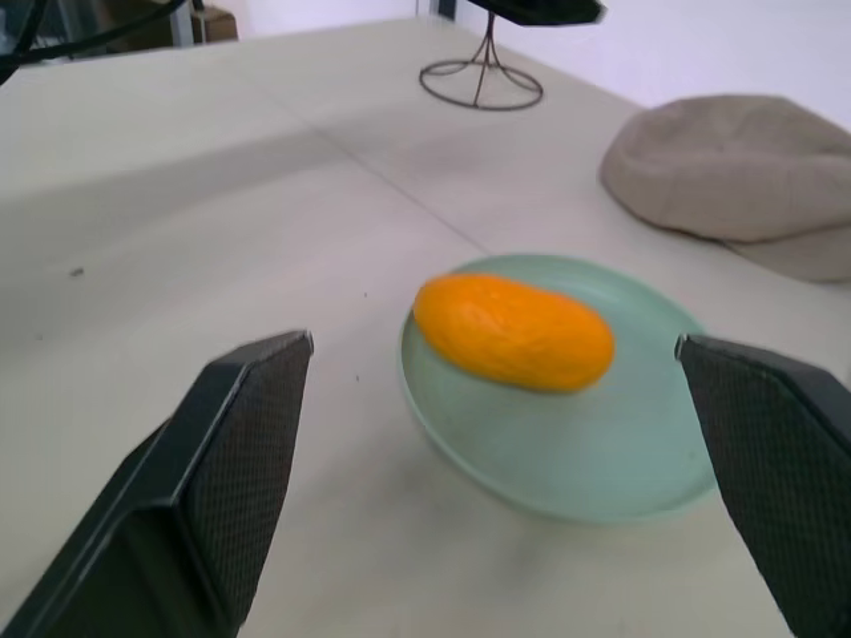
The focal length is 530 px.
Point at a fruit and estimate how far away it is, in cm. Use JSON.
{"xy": [507, 331], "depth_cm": 27.2}
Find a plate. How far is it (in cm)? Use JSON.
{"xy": [645, 475], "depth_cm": 25.7}
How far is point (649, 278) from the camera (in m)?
0.403
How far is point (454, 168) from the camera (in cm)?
50.5
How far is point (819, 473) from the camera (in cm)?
6.4
